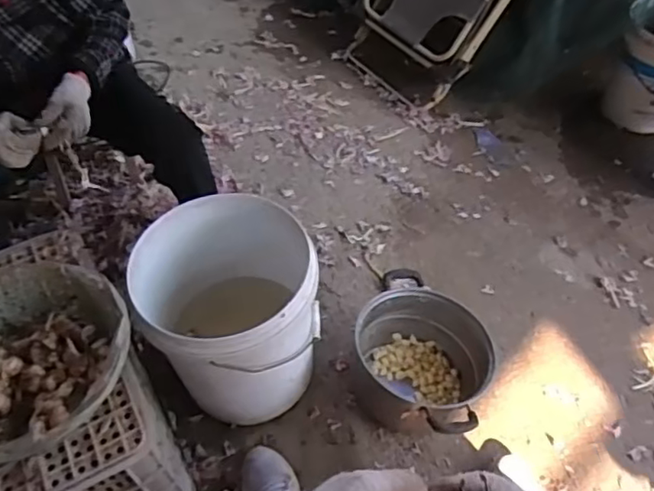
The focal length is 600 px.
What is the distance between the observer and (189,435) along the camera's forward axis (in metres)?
1.34

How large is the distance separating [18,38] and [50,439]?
34.61 inches

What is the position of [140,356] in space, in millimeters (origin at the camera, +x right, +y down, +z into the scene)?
(-434, 259, 1397)

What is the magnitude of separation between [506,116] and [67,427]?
2287mm

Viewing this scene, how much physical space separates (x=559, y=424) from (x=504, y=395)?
5.42 inches

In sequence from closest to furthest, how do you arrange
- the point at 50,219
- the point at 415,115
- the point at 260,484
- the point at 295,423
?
the point at 260,484
the point at 295,423
the point at 50,219
the point at 415,115

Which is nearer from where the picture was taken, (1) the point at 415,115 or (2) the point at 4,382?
(2) the point at 4,382

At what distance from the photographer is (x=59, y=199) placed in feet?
5.99

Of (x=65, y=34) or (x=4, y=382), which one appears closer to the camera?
(x=4, y=382)

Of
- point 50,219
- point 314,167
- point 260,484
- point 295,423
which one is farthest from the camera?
point 314,167

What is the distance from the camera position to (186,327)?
1.33 metres

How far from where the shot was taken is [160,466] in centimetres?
107.0

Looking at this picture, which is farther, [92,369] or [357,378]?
[357,378]

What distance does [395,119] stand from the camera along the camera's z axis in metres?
2.44

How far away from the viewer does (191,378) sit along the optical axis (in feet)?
4.13

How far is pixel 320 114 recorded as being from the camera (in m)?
2.38

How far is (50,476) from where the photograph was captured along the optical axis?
971mm

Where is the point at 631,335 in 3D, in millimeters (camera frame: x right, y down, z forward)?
(861, 254, 1692)

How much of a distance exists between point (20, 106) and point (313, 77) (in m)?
1.43

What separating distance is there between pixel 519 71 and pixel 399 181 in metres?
0.89

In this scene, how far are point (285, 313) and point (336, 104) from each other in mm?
1634

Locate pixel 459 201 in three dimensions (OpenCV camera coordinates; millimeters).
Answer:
(456, -151, 2059)

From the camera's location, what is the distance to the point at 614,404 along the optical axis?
148.7 cm
